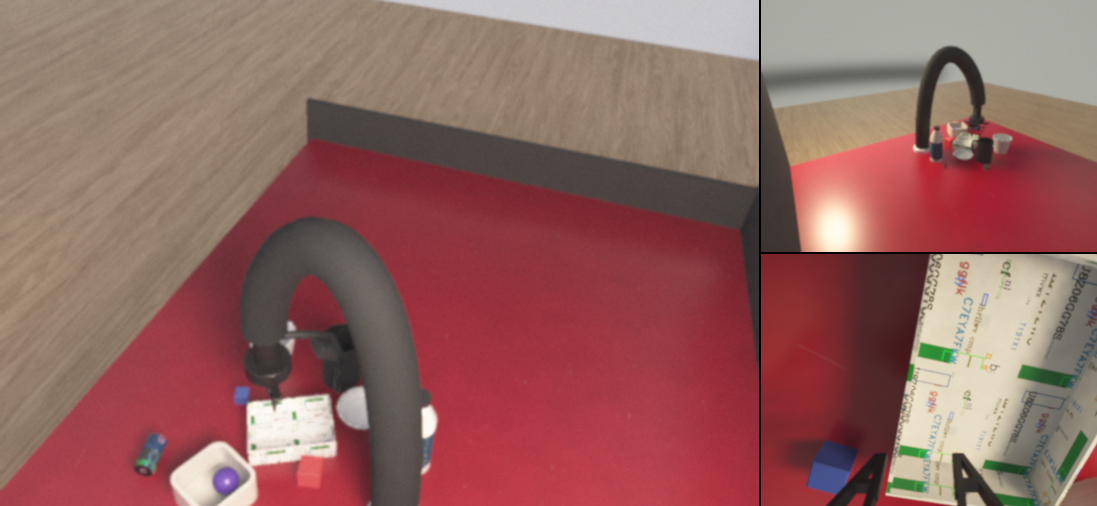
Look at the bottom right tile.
Input: So how far away from us is the block at 832,467 in this picture, in m?
Output: About 0.169 m.
Input: how about the spot at pixel 878,270, is it farther than 0.09 m from the camera
Output: yes
Input: Is the spot at pixel 1022,444 further back in the scene than the tray at 1020,363?
Output: yes
Input: Of the spot at pixel 993,299 and the spot at pixel 1025,470, is the latter farther from the camera?
Output: yes
